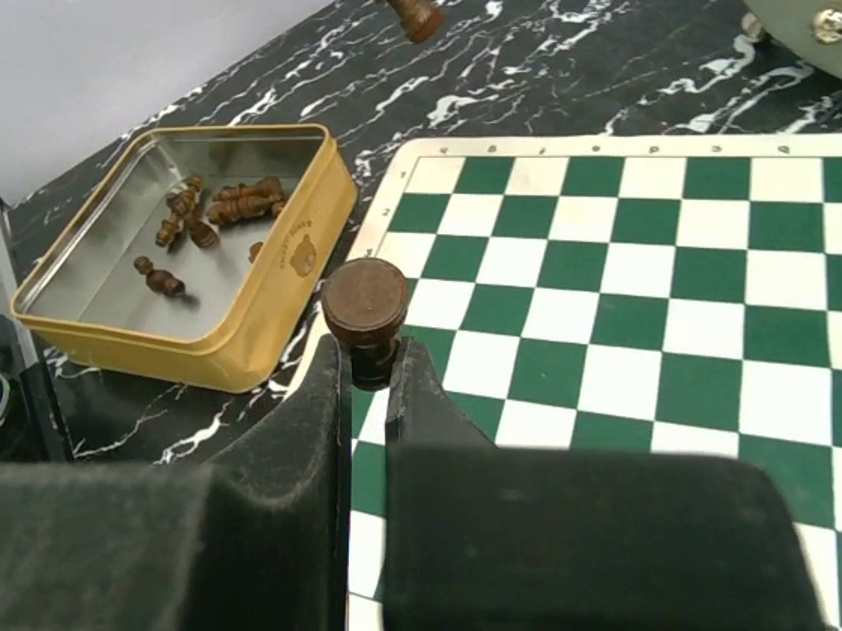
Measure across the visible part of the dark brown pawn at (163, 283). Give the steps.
Actual size ~ 4.0 cm
Edge pixels: (134, 264), (180, 294)
Size in the image = sqrt((180 - 134)**2 + (294 - 264)**2) = 55 px
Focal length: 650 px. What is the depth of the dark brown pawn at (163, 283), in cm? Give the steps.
Distance from the camera = focal length * actual size / size in the image = 650 * 4.0 / 55 = 47.3 cm
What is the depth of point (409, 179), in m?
0.47
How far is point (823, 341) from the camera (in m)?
0.31
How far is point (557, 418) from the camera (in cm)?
32.7
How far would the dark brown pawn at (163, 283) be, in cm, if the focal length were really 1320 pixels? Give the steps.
Distance from the camera = focal length * actual size / size in the image = 1320 * 4.0 / 55 = 96.0 cm
